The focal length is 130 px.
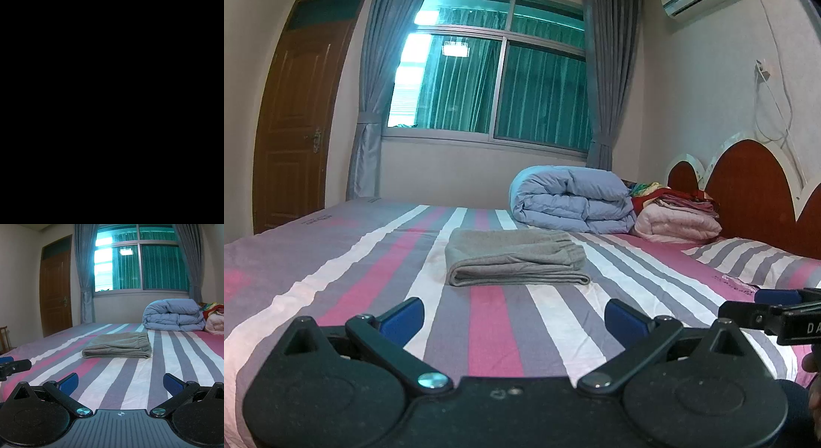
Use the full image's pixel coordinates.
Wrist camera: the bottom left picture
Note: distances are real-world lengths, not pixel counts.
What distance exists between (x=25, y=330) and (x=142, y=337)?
2168 millimetres

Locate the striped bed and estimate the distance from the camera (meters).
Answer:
[173,367], 0.406 meters

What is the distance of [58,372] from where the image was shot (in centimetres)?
42.7

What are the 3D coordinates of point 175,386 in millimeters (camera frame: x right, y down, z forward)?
(52, 41, 91)

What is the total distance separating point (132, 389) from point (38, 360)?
0.500 meters

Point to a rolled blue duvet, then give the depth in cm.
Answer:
[173, 315], 97.2 cm

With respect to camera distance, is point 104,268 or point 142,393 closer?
point 142,393

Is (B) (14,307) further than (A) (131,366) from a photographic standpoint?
Yes

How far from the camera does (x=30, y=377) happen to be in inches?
15.50

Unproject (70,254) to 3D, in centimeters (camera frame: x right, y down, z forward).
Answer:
(-73.3, -140.2, 182.0)

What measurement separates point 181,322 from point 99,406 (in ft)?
3.099

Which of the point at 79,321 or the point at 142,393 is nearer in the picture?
the point at 142,393

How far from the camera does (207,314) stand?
0.840m

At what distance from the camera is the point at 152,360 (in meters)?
0.478

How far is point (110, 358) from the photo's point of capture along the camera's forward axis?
530mm

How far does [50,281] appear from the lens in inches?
78.82

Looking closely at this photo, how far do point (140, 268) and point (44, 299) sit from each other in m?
1.746

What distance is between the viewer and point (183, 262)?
1578 mm

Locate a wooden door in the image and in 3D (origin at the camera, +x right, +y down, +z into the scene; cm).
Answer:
[57,292], at (-96.1, -75.0, 201.7)

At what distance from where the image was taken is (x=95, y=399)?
0.917 feet
